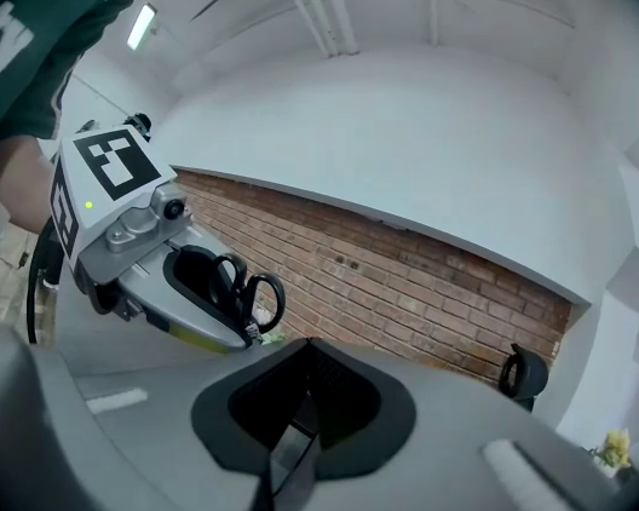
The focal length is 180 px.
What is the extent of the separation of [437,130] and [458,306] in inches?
32.16

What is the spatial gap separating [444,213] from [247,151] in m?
1.202

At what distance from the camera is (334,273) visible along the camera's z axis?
859 millimetres

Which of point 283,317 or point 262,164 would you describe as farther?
point 262,164

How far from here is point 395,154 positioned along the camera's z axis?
745mm

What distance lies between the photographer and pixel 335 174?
32.30 inches

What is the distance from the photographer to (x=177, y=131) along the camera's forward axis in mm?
1800

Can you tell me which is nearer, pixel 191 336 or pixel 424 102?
pixel 191 336

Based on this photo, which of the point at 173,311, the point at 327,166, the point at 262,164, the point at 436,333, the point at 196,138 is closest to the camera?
the point at 173,311

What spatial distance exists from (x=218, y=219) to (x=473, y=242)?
148.5 cm

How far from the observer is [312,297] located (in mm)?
866

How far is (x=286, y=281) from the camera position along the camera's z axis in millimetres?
932

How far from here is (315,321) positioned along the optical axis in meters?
0.835

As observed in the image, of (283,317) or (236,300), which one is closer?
(236,300)

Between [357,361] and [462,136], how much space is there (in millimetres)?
1068

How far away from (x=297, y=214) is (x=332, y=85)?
98.2 centimetres

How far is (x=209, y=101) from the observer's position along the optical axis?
1.686 m

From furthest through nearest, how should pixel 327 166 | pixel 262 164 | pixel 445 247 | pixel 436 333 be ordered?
pixel 262 164, pixel 327 166, pixel 445 247, pixel 436 333

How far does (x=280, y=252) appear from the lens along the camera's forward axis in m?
0.985

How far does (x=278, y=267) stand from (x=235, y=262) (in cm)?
85.7

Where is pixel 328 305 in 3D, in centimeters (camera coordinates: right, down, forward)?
(4.2, 23.3, 83.4)

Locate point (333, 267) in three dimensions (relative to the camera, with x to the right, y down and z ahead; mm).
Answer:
(66, 55, 868)

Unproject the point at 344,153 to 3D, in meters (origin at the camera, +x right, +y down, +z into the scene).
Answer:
(0.126, -0.505, 0.833)
